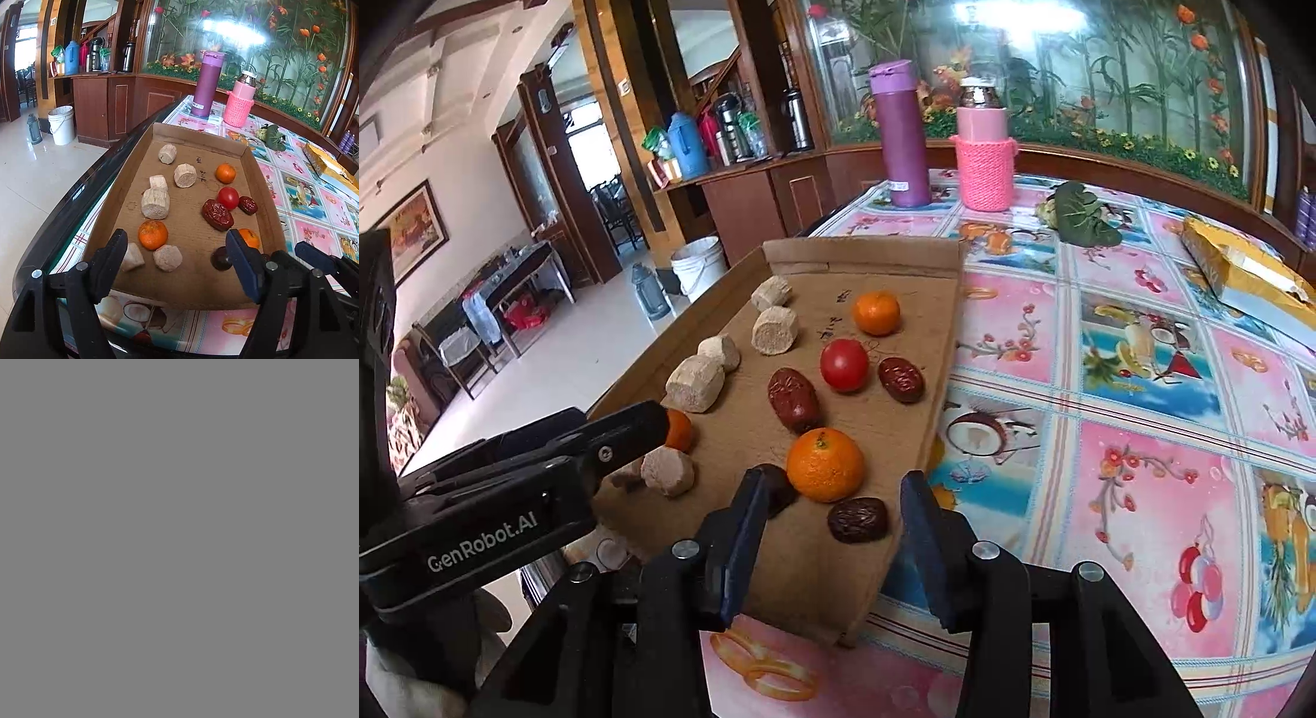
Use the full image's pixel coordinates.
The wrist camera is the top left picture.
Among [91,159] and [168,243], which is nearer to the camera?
[168,243]

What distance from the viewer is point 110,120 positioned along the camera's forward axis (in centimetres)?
140.5

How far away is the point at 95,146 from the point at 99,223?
165.7cm

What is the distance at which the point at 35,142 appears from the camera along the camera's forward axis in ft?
4.740

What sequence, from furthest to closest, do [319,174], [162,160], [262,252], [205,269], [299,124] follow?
[299,124], [319,174], [162,160], [262,252], [205,269]

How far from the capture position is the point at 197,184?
0.260 metres

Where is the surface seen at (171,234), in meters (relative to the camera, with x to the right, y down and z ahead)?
(-0.009, 0.064, 0.188)

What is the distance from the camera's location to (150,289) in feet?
0.451

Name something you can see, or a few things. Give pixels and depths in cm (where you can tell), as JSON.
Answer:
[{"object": "glossy tile floor", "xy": [12, 180]}, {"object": "white bucket", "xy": [62, 126], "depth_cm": 137.3}, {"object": "glass partition", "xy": [274, 41]}, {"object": "pale chunk", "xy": [167, 258], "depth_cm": 14.6}, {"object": "cardboard tray", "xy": [200, 287], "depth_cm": 14.6}, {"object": "dark wood cabinet", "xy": [111, 110], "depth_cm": 134.7}]

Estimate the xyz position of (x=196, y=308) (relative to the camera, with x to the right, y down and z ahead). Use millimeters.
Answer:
(13, 98, 101)

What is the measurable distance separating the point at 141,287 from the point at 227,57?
4.931ft

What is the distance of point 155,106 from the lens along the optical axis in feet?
4.536

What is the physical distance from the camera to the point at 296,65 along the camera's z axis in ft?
3.047

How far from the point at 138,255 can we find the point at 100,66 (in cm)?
174.6

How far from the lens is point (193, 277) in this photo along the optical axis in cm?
15.4

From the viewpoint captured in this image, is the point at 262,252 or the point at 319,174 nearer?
the point at 262,252

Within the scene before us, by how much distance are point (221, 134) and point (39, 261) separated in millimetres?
465

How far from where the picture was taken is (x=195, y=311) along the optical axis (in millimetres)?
127
